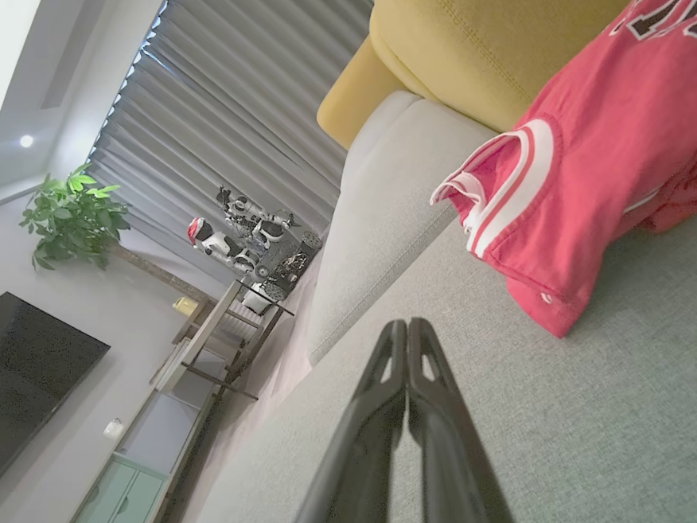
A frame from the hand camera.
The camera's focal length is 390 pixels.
How far does the garment at pixel <650, 118> lie from the point of view of this shot?
Answer:
0.16 meters
Roughly how far is the spot at <329, 115> from the spot at <282, 175> in the actual scene?
Answer:
1.15 meters
The spot at <282, 175> vs the spot at <329, 115>: is the first one farther from the camera? Yes or no?
Answer:
yes
Give the depth of the spot at <17, 205> relative to the camera.
Answer:
3.48 meters
